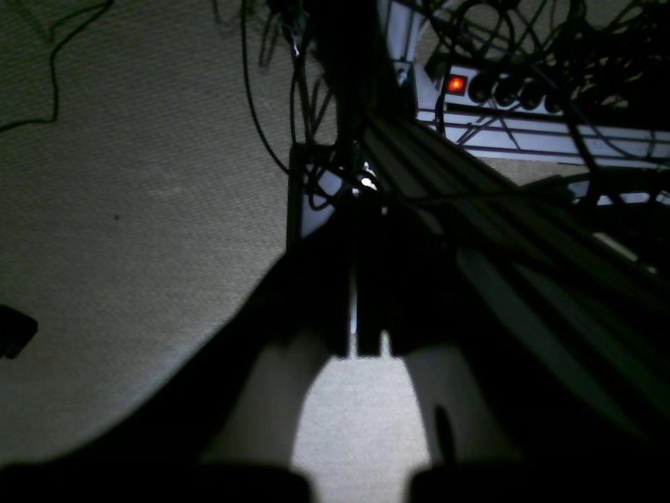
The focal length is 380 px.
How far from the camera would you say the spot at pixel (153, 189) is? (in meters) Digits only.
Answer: 0.675
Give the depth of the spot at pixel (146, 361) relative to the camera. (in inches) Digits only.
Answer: 32.7
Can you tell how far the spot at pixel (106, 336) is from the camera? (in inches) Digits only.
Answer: 31.4
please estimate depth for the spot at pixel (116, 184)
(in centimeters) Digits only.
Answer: 66.7
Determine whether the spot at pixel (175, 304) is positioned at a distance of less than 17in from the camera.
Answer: Nope
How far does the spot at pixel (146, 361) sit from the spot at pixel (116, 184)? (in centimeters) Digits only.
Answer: 38.0
